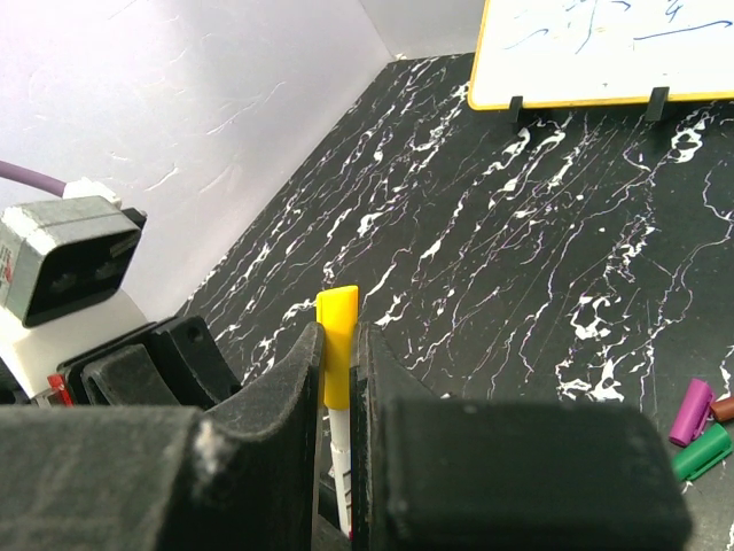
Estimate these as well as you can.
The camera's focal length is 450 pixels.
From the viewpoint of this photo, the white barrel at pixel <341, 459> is 162 millimetres away.
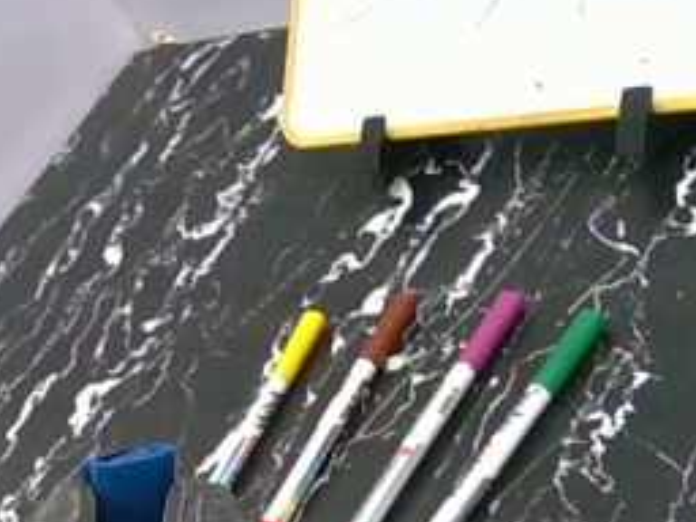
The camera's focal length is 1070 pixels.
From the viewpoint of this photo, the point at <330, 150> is 677 millimetres away.
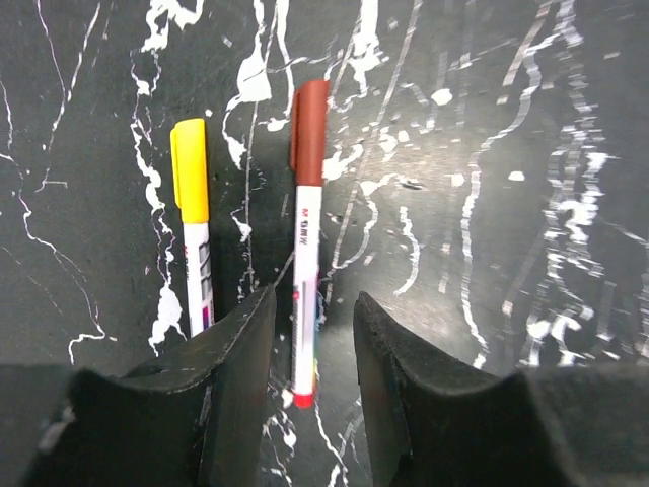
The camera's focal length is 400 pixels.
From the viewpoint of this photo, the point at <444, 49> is 165 millimetres away.
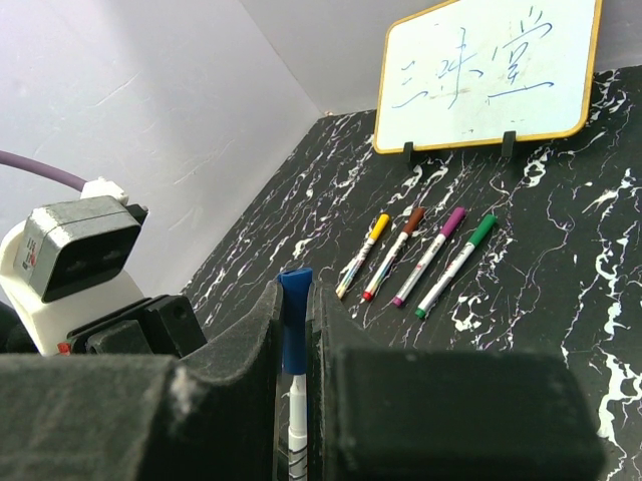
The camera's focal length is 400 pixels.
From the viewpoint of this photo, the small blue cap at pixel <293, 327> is 145 millimetres away.
